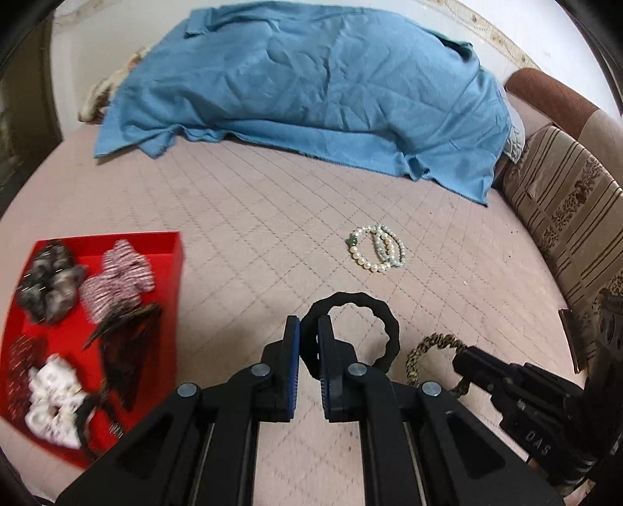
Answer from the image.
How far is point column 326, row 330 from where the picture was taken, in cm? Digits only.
10.5
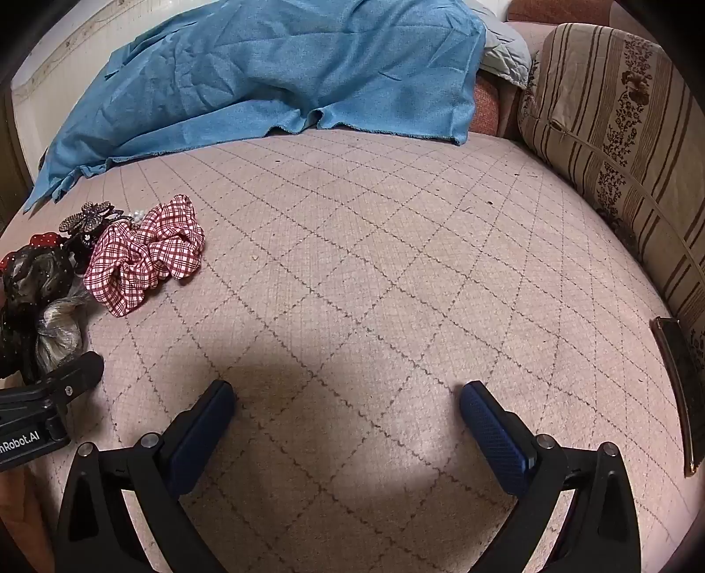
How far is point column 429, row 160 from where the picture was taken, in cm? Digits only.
25.7
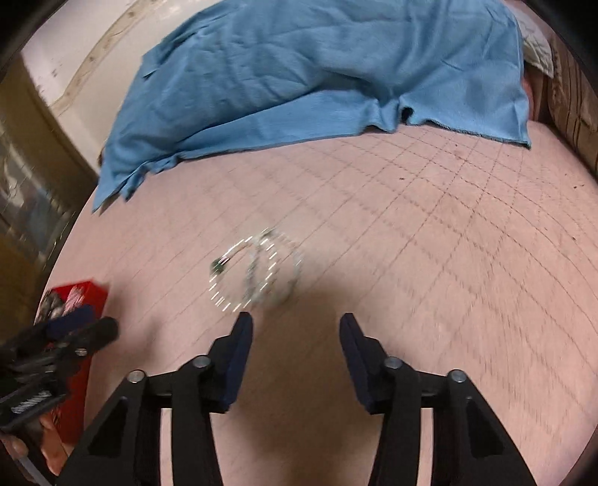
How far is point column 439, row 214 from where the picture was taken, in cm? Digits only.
16.3
